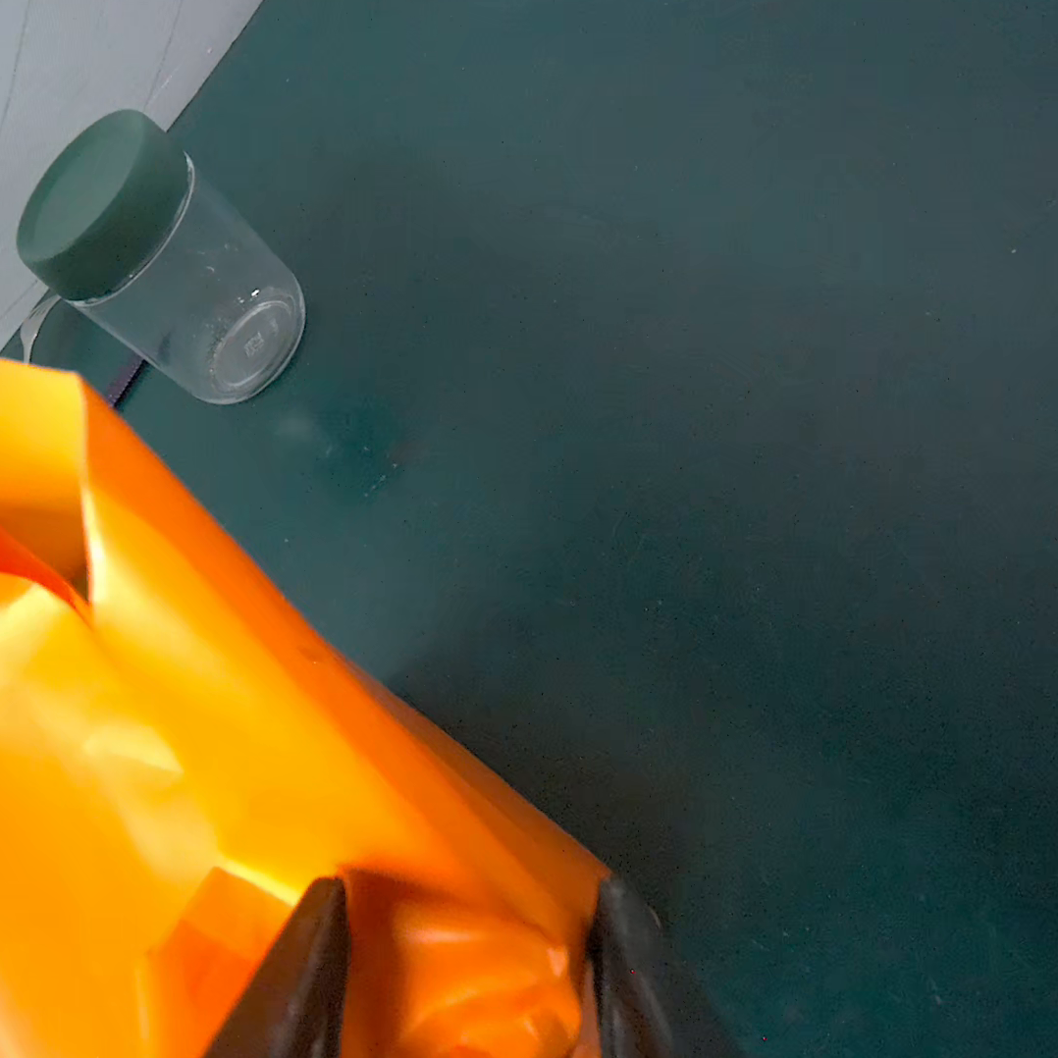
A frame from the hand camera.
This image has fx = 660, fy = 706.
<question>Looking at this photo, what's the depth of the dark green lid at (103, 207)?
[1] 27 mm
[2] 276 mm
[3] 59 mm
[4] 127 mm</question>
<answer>[2]</answer>
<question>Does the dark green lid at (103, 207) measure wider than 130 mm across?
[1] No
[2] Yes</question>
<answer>[1]</answer>
